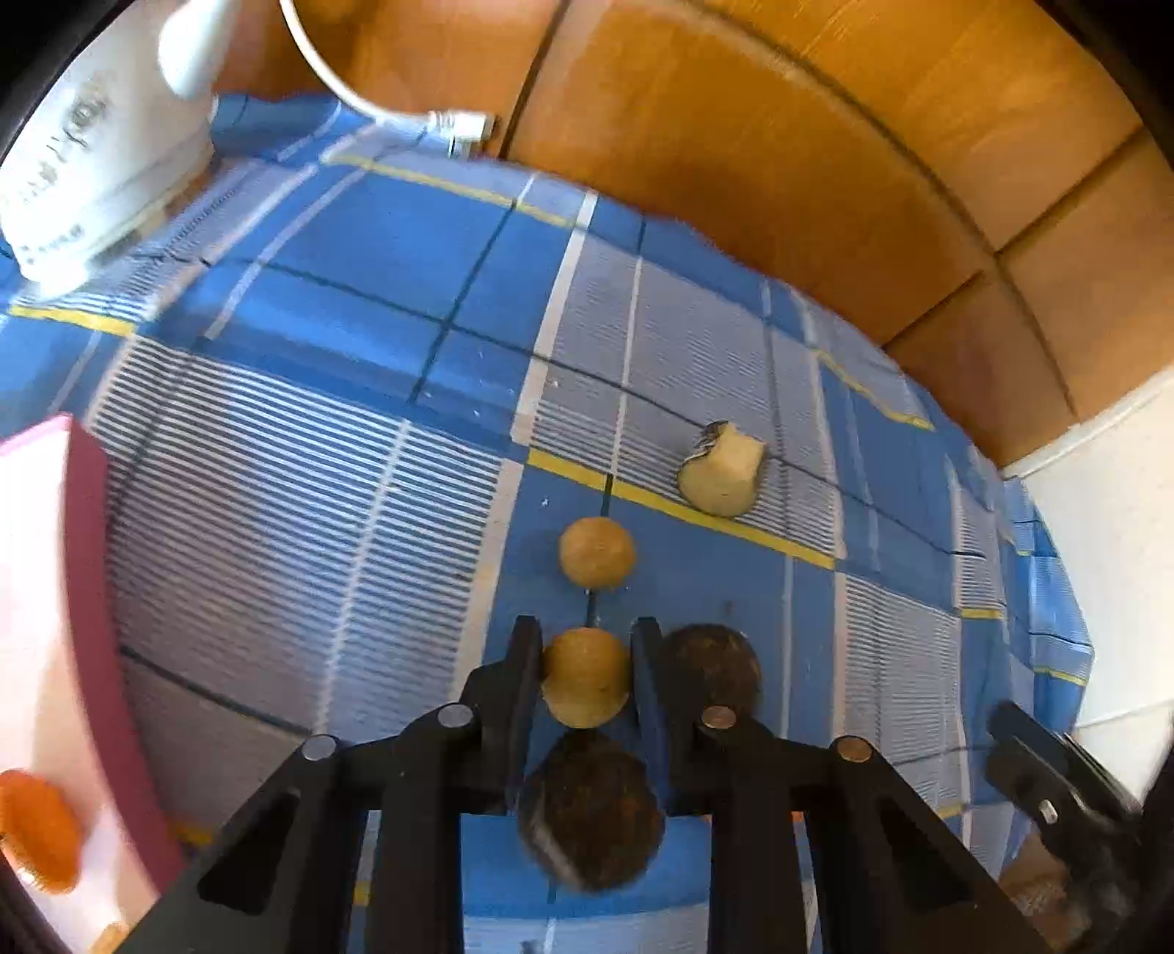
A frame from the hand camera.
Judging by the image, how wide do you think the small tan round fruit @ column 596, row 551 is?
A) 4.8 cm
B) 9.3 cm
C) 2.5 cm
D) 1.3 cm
C) 2.5 cm
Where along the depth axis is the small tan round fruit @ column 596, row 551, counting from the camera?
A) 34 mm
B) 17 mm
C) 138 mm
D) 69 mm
C) 138 mm
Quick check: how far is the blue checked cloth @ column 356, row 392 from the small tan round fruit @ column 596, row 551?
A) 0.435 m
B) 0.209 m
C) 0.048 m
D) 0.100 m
D) 0.100 m
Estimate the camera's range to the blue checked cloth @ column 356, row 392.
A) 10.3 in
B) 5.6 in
B) 5.6 in
